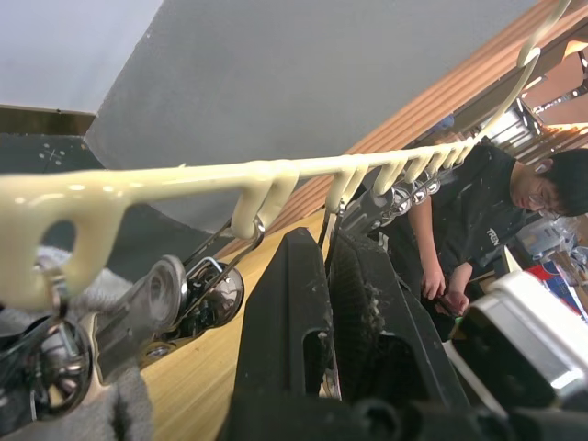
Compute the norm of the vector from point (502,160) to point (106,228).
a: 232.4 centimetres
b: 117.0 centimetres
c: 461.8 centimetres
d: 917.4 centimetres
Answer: b
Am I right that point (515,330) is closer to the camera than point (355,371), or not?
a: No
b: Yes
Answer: a
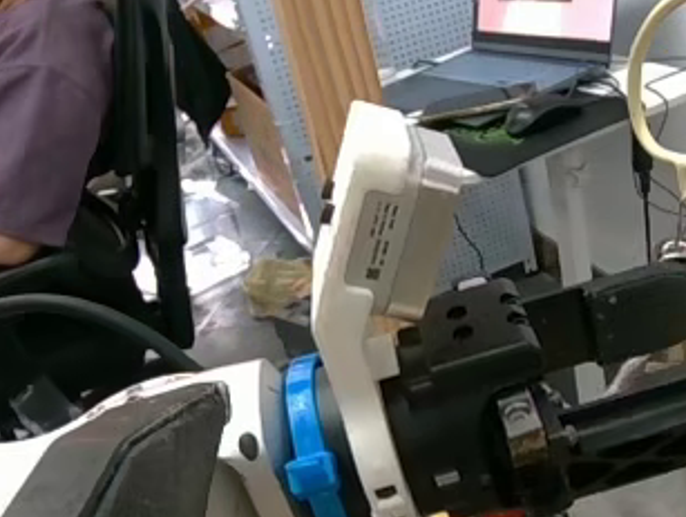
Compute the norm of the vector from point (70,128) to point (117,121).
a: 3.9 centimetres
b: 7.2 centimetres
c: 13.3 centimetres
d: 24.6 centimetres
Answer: c
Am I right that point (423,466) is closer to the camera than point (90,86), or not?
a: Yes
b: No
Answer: a
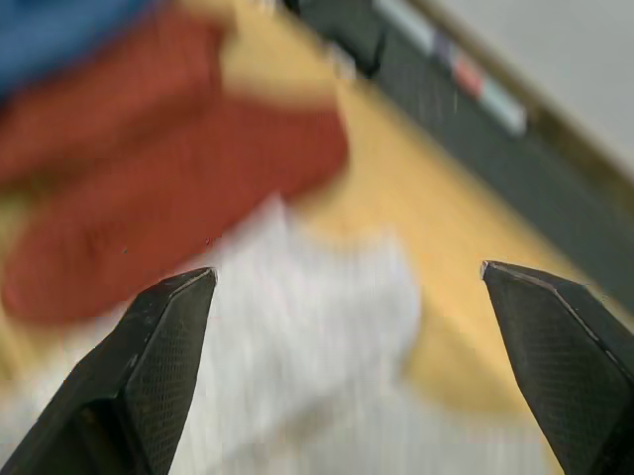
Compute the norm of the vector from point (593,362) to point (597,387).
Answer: 0.4 centimetres.
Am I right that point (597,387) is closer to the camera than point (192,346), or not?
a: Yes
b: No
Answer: a
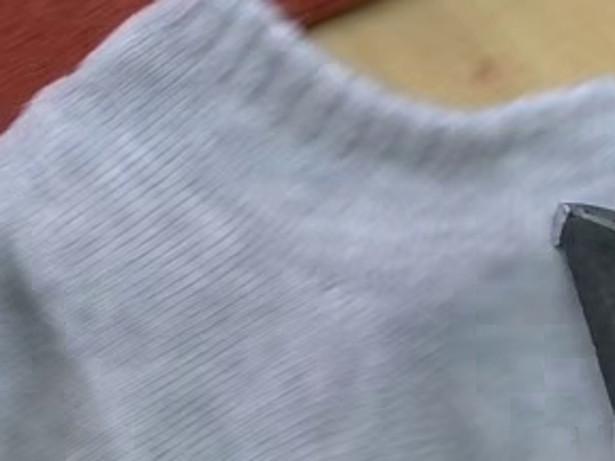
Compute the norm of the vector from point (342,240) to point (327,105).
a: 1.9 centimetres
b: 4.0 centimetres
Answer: a
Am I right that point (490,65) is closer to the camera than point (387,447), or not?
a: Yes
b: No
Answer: b
